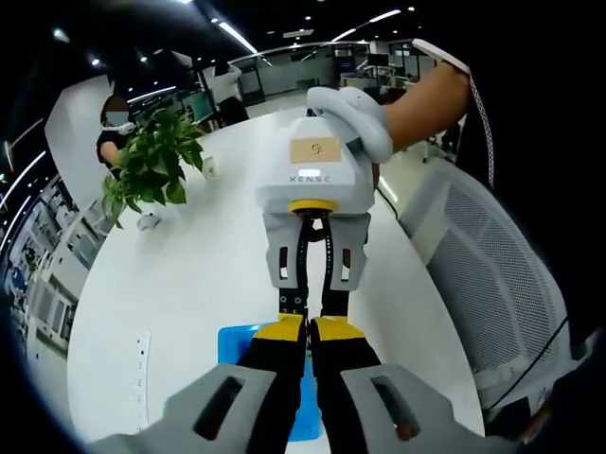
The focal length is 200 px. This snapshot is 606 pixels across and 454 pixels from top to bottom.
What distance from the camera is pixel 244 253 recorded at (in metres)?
0.408

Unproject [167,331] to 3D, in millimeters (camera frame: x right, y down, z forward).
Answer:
(-280, 209, 287)

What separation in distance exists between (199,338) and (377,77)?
18.780 feet

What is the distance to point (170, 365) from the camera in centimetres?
23.5

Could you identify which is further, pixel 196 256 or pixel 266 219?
pixel 196 256

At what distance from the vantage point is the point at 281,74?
14.944 ft

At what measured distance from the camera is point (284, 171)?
9.3 centimetres

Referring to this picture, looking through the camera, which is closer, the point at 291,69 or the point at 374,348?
the point at 374,348

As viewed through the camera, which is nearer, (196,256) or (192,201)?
(196,256)

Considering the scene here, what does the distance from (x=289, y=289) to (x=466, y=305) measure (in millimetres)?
325

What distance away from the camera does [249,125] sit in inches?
49.42

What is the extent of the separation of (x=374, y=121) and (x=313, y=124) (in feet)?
0.107

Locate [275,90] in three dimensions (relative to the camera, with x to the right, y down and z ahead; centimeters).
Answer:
(-94.8, -411.7, 491.9)

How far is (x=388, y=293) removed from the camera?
29.3 cm

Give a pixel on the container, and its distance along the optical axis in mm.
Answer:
(230, 343), 244 mm

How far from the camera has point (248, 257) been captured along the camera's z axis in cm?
39.6

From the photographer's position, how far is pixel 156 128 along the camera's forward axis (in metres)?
0.394

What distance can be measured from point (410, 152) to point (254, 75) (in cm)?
515.0
